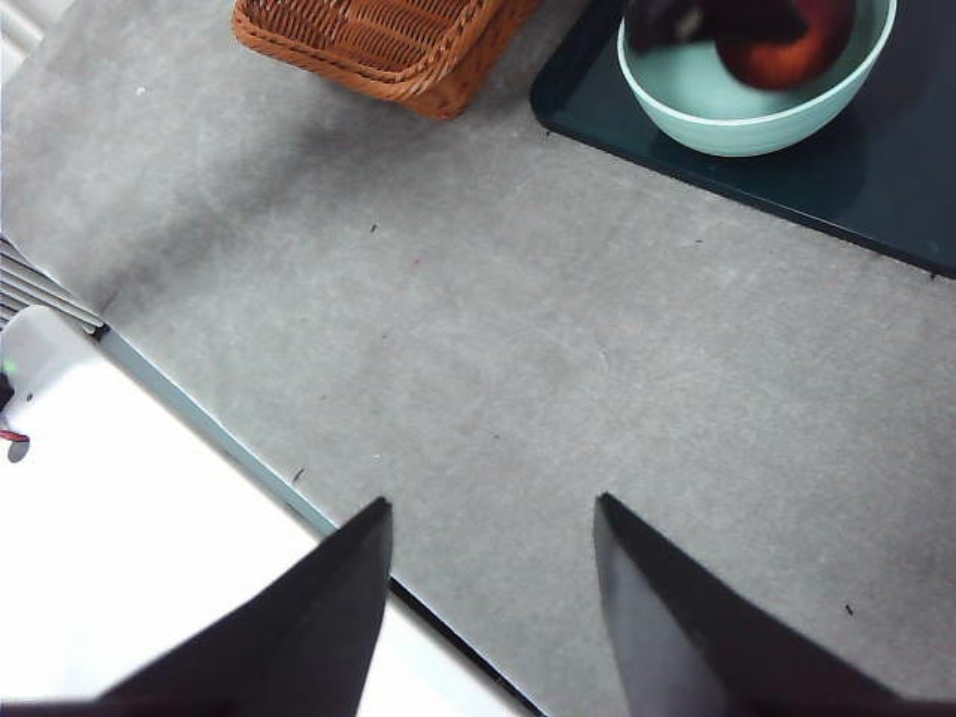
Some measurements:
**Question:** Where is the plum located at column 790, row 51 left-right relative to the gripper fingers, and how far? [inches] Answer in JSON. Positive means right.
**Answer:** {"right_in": 5.4}

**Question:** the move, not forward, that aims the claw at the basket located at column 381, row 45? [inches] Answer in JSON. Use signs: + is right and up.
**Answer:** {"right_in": -2.9, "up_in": 4.1}

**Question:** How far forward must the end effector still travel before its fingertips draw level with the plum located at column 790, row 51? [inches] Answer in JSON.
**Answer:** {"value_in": 9.2}

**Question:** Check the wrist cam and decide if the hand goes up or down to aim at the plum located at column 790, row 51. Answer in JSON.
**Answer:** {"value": "up"}

